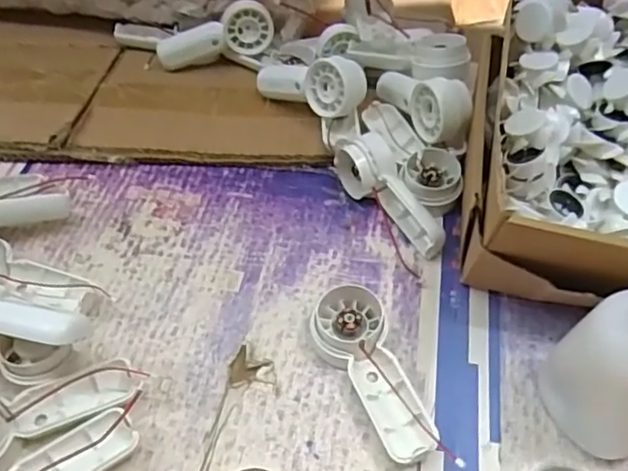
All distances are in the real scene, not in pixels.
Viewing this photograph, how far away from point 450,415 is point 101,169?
33.4cm

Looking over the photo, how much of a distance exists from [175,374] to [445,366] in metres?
0.167

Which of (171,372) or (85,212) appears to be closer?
(171,372)

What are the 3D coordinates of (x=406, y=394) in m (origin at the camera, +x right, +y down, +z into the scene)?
(0.053, 0.092, 0.339)

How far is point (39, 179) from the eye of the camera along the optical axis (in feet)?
1.509

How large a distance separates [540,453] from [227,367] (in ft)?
0.622

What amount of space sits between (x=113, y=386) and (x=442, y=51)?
0.344 metres

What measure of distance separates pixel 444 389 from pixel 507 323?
64 millimetres

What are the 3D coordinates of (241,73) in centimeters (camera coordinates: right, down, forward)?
(-7.1, -15.8, 57.7)

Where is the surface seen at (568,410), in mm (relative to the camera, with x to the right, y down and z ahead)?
(143, 98, 327)

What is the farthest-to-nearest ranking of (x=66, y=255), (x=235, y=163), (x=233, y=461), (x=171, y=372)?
(x=235, y=163)
(x=66, y=255)
(x=171, y=372)
(x=233, y=461)

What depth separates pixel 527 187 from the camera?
14.01 inches

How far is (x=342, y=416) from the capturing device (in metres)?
0.344

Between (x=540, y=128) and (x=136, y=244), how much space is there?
289 mm

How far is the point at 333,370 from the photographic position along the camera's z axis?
0.363m

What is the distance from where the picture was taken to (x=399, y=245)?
42.0cm

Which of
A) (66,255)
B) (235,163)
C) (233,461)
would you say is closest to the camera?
(233,461)

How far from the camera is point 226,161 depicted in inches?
19.18

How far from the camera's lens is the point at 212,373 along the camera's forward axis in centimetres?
36.5

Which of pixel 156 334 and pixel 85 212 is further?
pixel 85 212

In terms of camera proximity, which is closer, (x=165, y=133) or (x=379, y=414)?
(x=379, y=414)

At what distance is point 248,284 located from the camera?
411 millimetres

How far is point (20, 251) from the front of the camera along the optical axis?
1.420 feet
